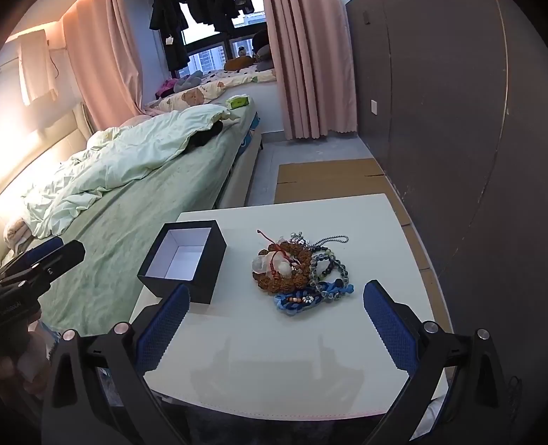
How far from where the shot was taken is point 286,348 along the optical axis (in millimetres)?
226

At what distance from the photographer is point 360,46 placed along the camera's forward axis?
1.034 m

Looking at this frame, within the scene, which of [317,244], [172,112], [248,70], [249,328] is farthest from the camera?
[248,70]

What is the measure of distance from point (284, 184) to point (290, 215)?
37.36 inches

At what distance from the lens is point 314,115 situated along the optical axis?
153.4cm

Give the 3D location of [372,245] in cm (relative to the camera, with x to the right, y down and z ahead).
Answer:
(15.3, 3.6, 31.3)

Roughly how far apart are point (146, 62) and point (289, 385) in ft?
9.560

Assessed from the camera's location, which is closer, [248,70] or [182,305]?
[182,305]

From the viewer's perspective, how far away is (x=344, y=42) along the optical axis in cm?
113.0

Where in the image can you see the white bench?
(310, 366)

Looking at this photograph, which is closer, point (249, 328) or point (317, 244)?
point (249, 328)

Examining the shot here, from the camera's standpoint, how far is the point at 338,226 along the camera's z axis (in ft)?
1.177

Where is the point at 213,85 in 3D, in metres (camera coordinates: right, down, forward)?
(-0.520, -1.173, 1.535)

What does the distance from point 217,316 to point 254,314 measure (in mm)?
52

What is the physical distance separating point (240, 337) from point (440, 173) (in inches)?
32.23

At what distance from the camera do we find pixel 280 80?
4.522 ft

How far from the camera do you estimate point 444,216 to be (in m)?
0.619

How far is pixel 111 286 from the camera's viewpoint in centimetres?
33.8
